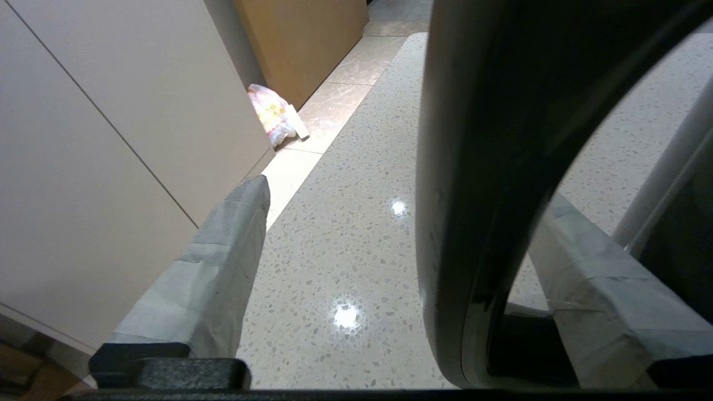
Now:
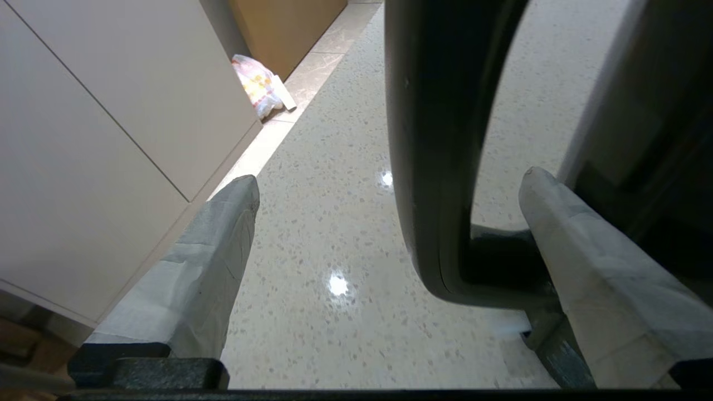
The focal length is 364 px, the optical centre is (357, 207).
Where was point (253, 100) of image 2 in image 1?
[266, 128]
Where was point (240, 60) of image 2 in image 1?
[256, 89]
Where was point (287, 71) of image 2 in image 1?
[301, 100]
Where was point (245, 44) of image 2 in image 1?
[261, 74]
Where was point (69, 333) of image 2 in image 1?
[70, 362]
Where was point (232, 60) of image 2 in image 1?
[247, 89]
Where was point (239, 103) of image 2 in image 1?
[253, 131]
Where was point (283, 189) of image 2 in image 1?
[296, 243]
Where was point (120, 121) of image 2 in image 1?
[135, 148]
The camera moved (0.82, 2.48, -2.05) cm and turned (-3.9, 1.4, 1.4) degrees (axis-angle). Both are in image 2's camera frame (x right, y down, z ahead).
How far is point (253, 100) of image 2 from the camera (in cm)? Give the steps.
Same point in image 1: (266, 128)
Lens distortion: small
Without the rotation = (266, 128) rotated by (3.9, -1.4, -1.4) degrees = (253, 103)
Shift in y = 103 - 100 = 3 px, too small to triangulate
Depth by eye ≈ 165.2 cm
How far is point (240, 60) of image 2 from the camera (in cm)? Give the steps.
Same point in image 1: (256, 89)
Lens distortion: small
Without the rotation = (256, 89) rotated by (3.9, -1.4, -1.4) degrees = (240, 63)
Shift in y = 63 - 60 = 3 px, too small to triangulate
Depth by eye ≈ 166.5 cm
